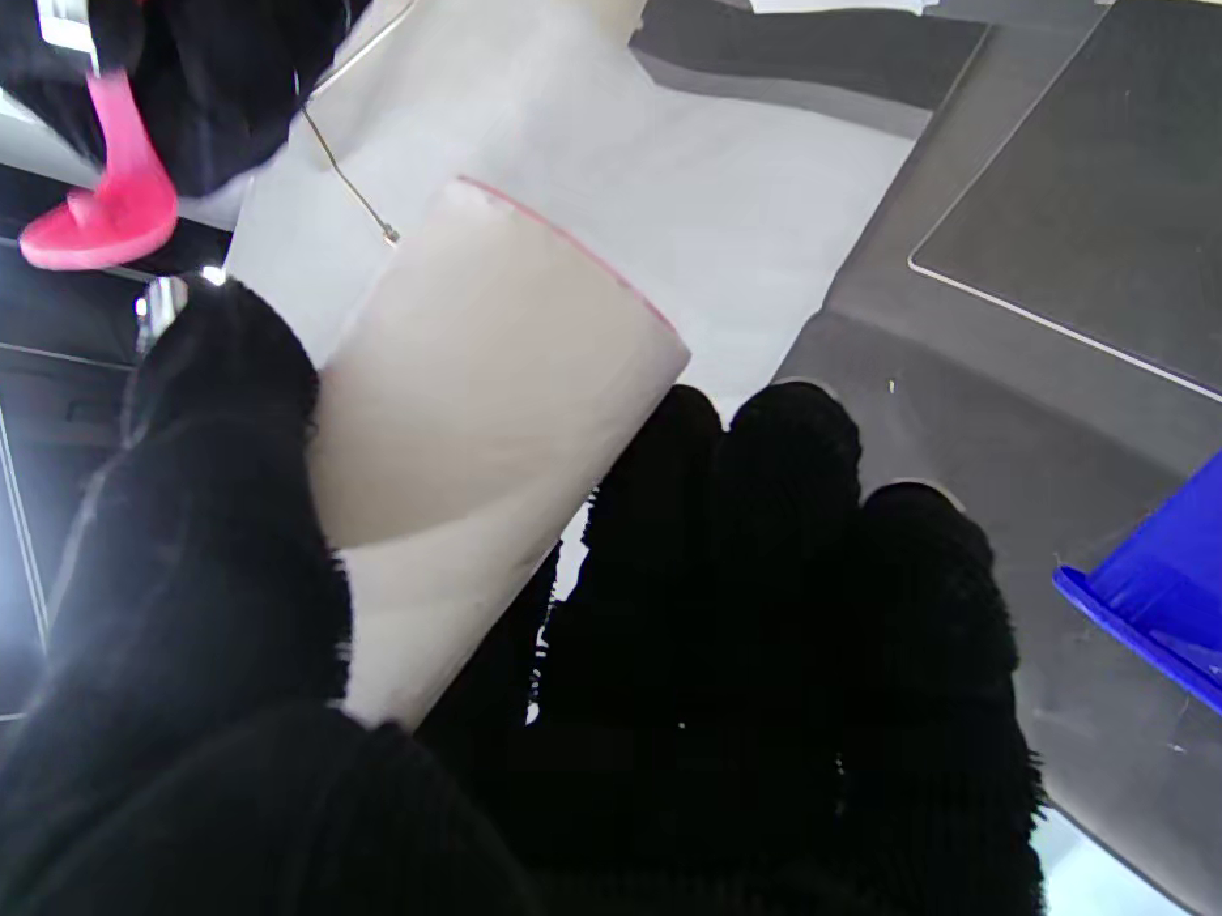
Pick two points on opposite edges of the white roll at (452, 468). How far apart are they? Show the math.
True size ≈ 3.8 cm
Opposite edges: (322, 372), (553, 543)
Size in the image = √((553 - 322)² + (543 - 372)²) = 287 px
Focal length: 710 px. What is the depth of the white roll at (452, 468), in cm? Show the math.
Depth = focal length × true size / size in the image = 710 × 3.8 / 287 = 9.4 cm
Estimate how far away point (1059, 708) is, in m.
0.38
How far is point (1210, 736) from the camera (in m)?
0.34
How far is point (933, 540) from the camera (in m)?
0.09
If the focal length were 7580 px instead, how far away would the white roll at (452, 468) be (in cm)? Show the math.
Depth = focal length × true size / size in the image = 7580 × 3.8 / 287 = 100.4 cm
